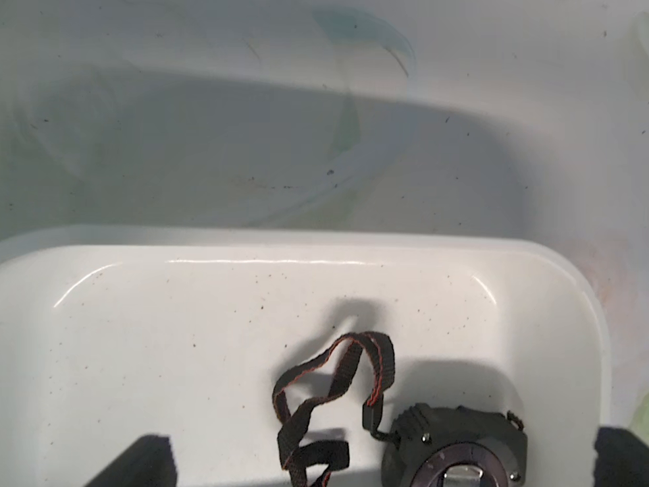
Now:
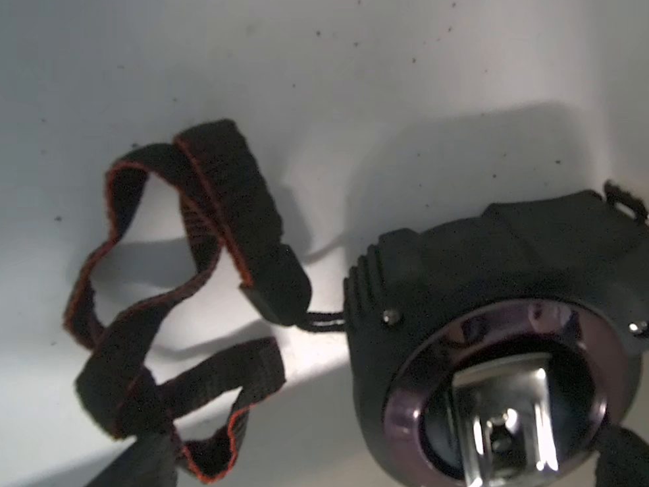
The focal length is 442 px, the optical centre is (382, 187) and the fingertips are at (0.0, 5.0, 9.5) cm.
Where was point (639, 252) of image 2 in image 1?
[519, 440]
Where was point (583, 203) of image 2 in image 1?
[497, 417]
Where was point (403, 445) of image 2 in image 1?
out of view
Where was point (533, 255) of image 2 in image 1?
[481, 428]
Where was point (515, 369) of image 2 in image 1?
[468, 477]
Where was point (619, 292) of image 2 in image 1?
[510, 456]
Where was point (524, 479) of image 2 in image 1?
out of view
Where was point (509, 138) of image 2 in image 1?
[473, 377]
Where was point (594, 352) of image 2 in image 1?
[497, 481]
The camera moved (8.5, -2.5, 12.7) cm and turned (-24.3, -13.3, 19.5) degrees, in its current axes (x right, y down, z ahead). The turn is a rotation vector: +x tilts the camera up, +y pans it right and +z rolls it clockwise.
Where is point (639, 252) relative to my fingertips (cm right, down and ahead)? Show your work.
Match in image 1: (519, 440)
Lens distortion: small, but non-square pixels can throw off triangulation
Depth by eye ≈ 8.6 cm
Right of the camera = (x − centre x) × depth ÷ focal length = (639 − 382) × 8.6 ÷ 442 = 5.0 cm
Down from the camera = (y − centre y) × depth ÷ focal length = (252 − 187) × 8.6 ÷ 442 = 1.3 cm
Offset = (right, down, depth) − fingertips = (5.0, 1.3, 8.6) − (0.0, 5.0, 9.5) = (5.0, -3.7, -0.9) cm
If I closed now, would that point be between the fingertips? no
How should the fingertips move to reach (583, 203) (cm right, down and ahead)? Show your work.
Match in image 1: (497, 417)
Lens distortion: small, but non-square pixels can throw off triangulation
Depth by eye ≈ 10.2 cm
Right of the camera = (x − centre x) × depth ÷ focal length = (583 − 382) × 10.2 ÷ 442 = 4.6 cm
Down from the camera = (y − centre y) × depth ÷ focal length = (203 − 187) × 10.2 ÷ 442 = 0.4 cm
Offset = (right, down, depth) − fingertips = (4.6, 0.4, 10.2) − (0.0, 5.0, 9.5) = (4.6, -4.6, 0.7) cm
If I closed now, would that point be between the fingertips? no
